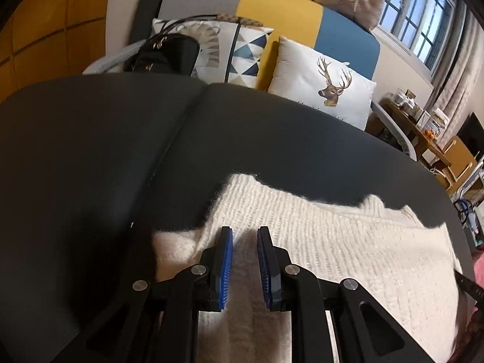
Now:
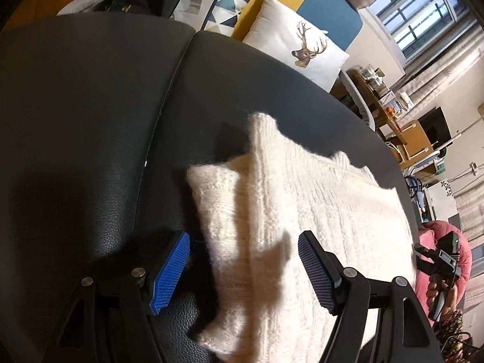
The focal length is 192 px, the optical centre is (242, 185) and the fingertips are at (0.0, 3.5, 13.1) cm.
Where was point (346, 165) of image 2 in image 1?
[378, 211]
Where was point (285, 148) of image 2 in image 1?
[272, 207]
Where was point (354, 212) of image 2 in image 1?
[380, 275]
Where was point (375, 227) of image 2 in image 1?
[414, 286]
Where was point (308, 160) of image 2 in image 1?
[315, 215]
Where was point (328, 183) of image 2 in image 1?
[342, 242]
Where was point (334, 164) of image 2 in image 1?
[362, 213]
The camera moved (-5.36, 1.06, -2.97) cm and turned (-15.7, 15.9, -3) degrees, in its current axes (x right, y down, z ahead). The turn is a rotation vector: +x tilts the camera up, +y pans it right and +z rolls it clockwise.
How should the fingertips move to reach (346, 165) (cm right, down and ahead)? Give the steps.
Match in image 1: (378, 211)
Lens distortion: too large to triangulate
Estimated depth ≈ 26.2 cm
Right of the camera ≈ 15.9 cm
Down from the camera ≈ -3.0 cm
Offset = (right, down, depth) - fingertips = (15.9, -3.0, 26.2) - (0.0, 3.5, 13.1) = (15.9, -6.5, 13.1) cm
Would the fingertips close on that exact spot? no
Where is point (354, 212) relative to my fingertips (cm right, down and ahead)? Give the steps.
Match in image 1: (380, 275)
Lens distortion: too large to triangulate
Estimated depth ≈ 19.2 cm
Right of the camera ≈ 12.9 cm
Down from the camera ≈ 3.2 cm
Offset = (right, down, depth) - fingertips = (12.9, 3.2, 19.2) - (0.0, 3.5, 13.1) = (12.9, -0.3, 6.1) cm
Would the fingertips close on that exact spot? no
